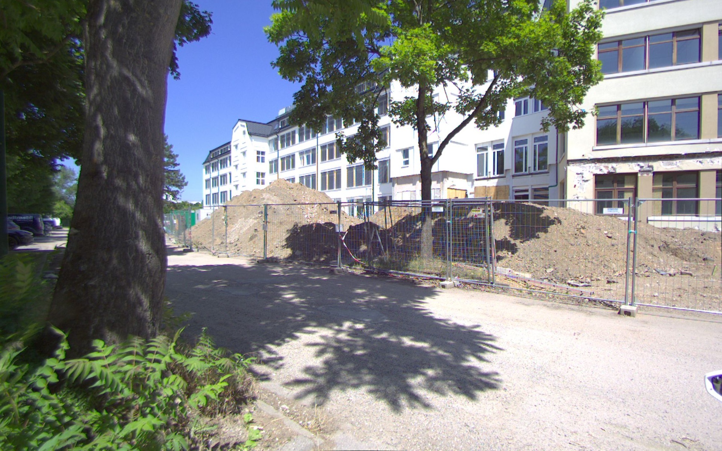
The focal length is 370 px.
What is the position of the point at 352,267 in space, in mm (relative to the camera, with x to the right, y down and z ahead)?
(-341, 1139, 11142)

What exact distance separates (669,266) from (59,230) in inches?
639

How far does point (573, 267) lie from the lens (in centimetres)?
1108

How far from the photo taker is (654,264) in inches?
478

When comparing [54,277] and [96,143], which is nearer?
[54,277]

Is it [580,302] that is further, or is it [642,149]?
[642,149]

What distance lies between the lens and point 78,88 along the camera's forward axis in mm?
2237

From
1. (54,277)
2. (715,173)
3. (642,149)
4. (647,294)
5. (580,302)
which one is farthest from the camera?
(715,173)

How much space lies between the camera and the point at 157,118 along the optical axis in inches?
102

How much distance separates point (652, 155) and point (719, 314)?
1998cm

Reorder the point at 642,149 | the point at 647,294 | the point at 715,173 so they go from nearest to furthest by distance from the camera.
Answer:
the point at 647,294, the point at 642,149, the point at 715,173

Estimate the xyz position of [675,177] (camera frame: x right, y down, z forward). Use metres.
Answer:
(20.82, -3.27, 24.72)

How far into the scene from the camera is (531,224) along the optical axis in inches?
507

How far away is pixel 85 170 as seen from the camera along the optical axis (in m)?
2.20

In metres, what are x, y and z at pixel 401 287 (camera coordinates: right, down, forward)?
(0.84, 1.29, 8.33)

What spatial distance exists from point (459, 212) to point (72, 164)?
13171 mm

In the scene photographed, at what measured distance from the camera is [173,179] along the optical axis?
6008cm

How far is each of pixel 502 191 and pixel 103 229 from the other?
33.9m

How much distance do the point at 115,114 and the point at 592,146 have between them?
26.5 meters

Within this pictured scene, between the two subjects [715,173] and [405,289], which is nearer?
[405,289]

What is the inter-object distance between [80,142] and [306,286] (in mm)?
6252

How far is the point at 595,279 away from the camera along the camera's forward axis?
33.1ft

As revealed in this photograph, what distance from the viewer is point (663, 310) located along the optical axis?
675 cm
